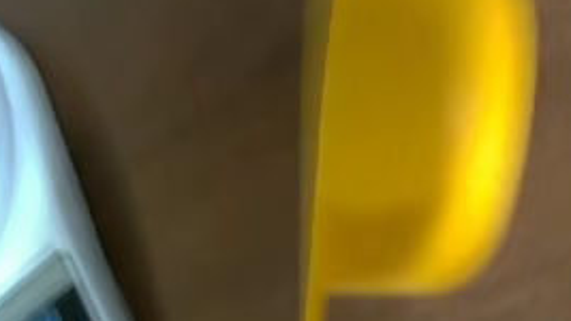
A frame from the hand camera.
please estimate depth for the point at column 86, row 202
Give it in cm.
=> 31.9 cm
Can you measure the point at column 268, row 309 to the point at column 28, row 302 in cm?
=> 12.0 cm
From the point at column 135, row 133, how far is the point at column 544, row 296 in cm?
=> 18.7 cm
